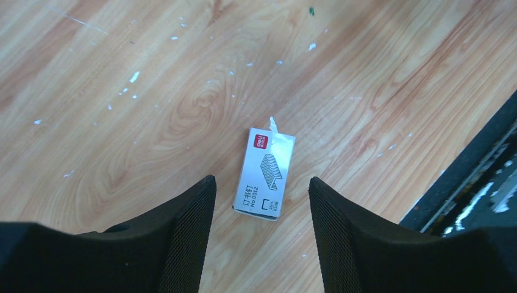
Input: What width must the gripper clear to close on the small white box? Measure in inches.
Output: 1.1 inches
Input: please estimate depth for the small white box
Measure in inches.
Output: 6.7 inches
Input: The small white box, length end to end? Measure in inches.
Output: 2.2 inches
